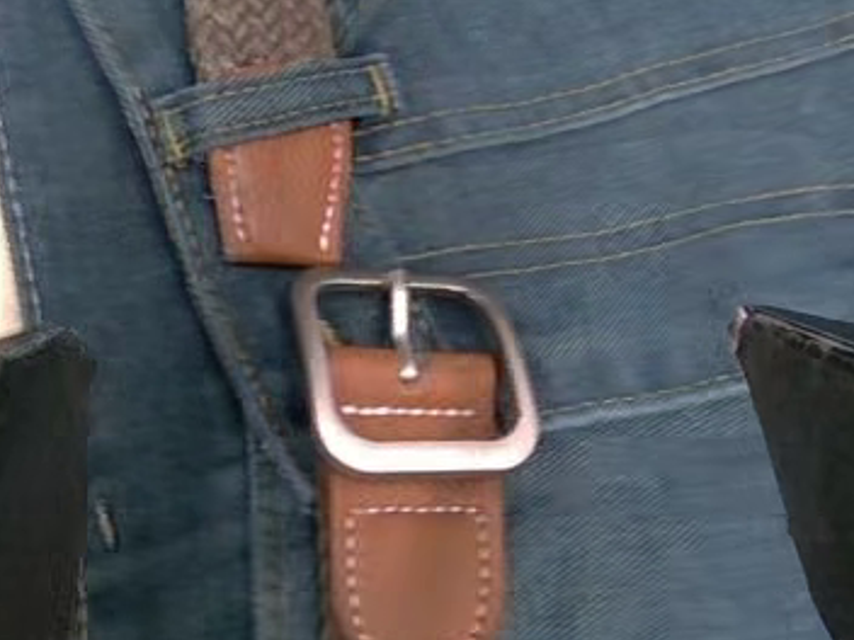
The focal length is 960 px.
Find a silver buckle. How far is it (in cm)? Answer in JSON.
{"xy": [362, 454], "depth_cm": 14.2}
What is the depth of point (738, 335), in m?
0.105
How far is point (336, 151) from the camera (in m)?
0.173
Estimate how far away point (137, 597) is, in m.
0.149
